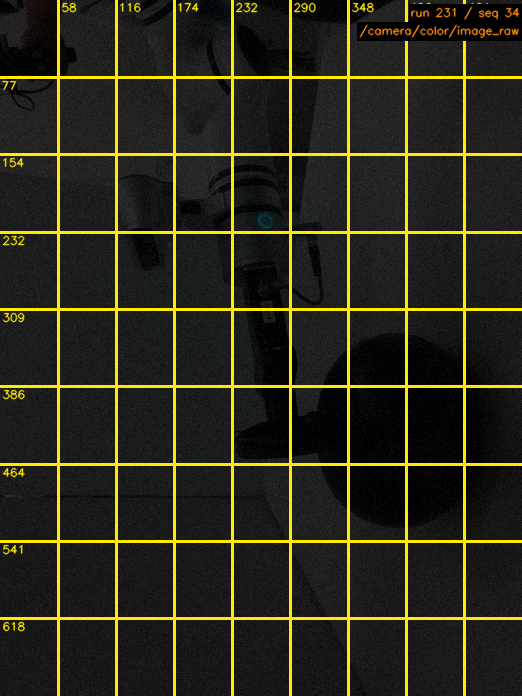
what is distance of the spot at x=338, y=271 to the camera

71.4 cm

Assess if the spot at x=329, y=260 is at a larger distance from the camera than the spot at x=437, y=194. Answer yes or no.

yes

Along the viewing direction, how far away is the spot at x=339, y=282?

70.9 cm

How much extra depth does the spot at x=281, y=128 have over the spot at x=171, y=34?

145.9 cm

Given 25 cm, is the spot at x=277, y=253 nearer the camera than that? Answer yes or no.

no

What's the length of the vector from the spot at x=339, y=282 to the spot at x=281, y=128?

140.4 cm

